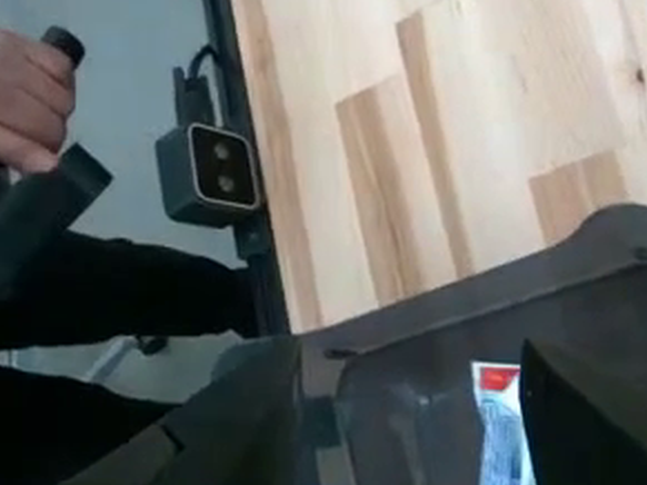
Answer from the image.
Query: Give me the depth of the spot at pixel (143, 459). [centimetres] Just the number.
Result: 6.8
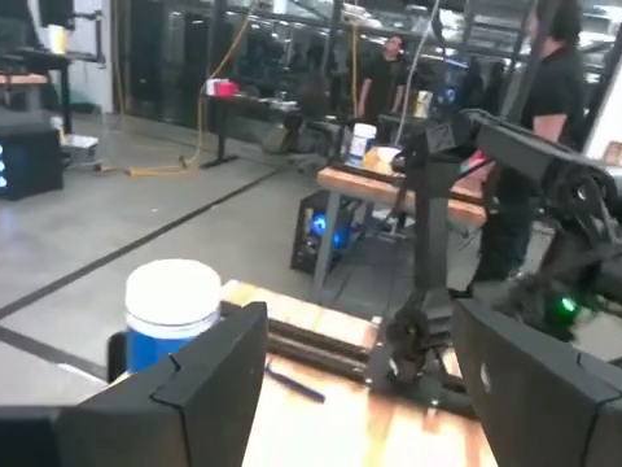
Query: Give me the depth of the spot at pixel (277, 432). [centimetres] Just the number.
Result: 58.4
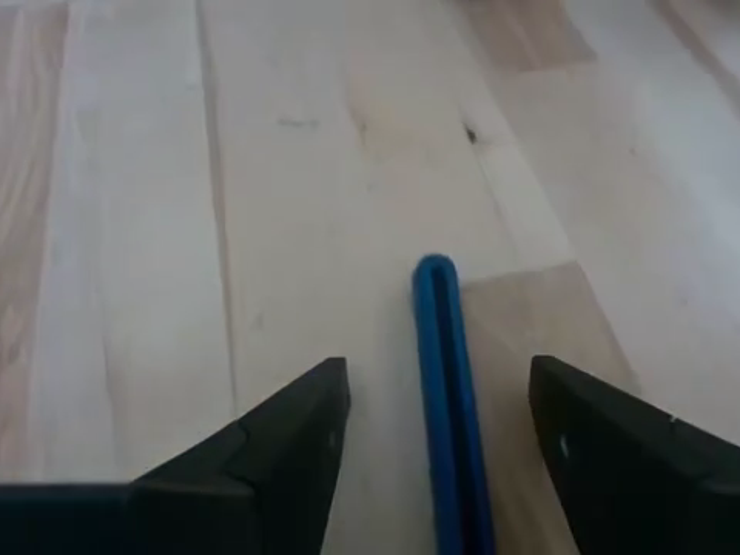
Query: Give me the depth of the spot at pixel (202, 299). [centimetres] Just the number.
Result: 12.2
